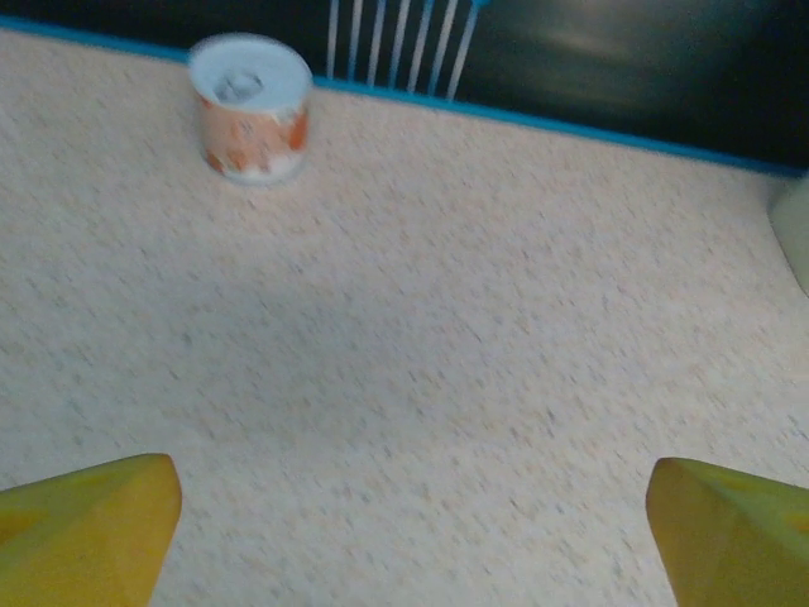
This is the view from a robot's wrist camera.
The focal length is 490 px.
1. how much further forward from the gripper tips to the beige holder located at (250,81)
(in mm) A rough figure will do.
266 millimeters
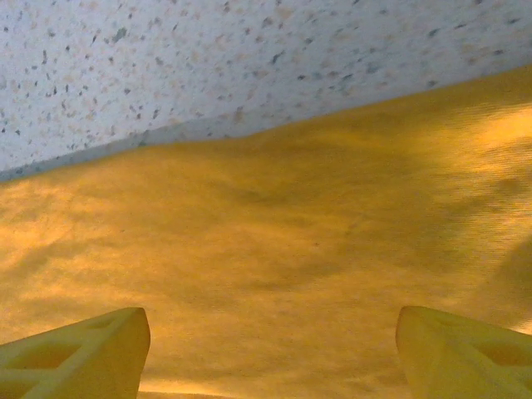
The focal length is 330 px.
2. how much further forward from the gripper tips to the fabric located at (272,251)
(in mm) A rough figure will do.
36 millimeters
